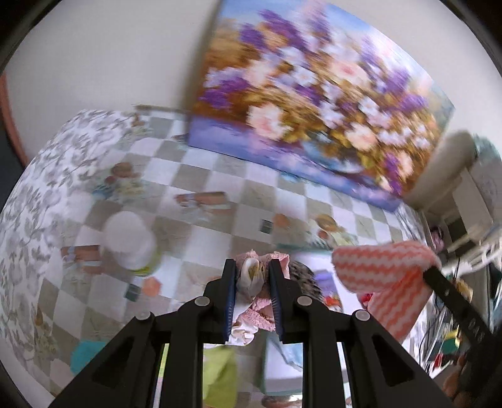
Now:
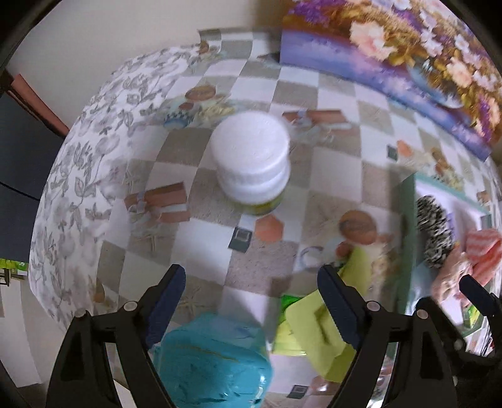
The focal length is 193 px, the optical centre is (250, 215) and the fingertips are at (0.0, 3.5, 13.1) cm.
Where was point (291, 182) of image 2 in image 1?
[171, 253]
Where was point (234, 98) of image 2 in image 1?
[145, 178]
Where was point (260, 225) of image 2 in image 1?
[146, 283]
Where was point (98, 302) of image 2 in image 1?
[38, 325]
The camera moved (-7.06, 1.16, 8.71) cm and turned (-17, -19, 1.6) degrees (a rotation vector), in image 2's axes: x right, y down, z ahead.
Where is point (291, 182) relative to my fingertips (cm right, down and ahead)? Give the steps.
Same point in image 1: (171, 253)
Lens distortion: too large to triangulate
Estimated depth ≈ 21.2 cm
Right of the camera ≈ 4.6 cm
Down from the camera ≈ -3.8 cm
Offset = (right, down, depth) - fingertips = (4.6, -3.8, 21.2) - (0.0, 3.5, 13.1) = (4.6, -7.3, 8.1) cm
Would closing now pinch that exact spot? no
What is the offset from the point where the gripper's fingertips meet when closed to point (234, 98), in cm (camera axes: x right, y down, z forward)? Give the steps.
Same point in image 1: (145, 178)
Lens distortion: too large to triangulate
Estimated depth ≈ 25.0 cm
Right of the camera ≈ -2.3 cm
Down from the camera ≈ -17.6 cm
Offset = (right, down, depth) - fingertips = (-2.3, -17.6, 25.0) - (0.0, 3.5, 13.1) = (-2.3, -21.1, 11.9) cm
Would closing now pinch that exact spot? no
